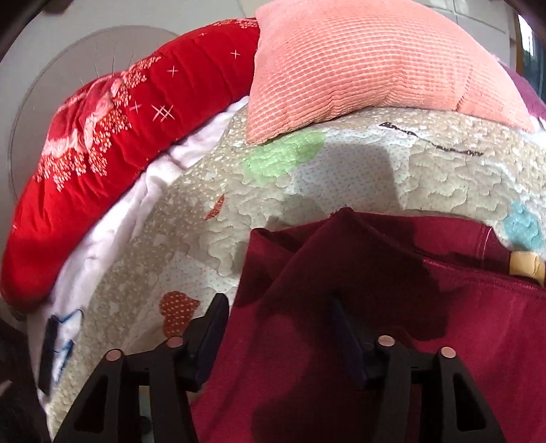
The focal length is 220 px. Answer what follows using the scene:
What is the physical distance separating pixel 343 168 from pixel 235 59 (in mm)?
317

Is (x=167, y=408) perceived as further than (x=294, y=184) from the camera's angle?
No

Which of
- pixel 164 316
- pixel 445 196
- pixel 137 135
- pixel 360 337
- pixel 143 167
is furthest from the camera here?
pixel 143 167

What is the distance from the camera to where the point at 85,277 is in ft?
0.831

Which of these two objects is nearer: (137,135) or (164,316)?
(164,316)

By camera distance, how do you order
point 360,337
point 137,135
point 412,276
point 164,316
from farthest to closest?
point 137,135
point 164,316
point 412,276
point 360,337

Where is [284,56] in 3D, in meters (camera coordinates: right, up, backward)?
(0.011, 0.176, -0.188)

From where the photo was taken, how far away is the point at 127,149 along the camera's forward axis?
0.923ft

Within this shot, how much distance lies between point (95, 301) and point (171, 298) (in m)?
0.130

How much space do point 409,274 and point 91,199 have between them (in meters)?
0.411

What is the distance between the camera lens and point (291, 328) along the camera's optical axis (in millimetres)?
106

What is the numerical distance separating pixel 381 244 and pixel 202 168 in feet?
0.774

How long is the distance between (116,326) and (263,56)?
13.60 inches

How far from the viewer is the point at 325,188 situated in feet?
0.602

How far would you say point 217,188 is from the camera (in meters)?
0.243

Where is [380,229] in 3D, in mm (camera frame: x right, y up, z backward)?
(69, -4, -130)

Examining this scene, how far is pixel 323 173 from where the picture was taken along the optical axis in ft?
0.631

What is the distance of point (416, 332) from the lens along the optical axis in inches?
3.54

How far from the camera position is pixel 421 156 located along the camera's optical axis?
165mm

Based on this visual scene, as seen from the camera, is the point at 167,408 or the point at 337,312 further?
the point at 337,312

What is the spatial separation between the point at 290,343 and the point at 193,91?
382 mm

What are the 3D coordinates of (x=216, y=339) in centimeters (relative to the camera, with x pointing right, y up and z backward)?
(-2.5, -5.0, -8.4)

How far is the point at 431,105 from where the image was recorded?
0.629 feet
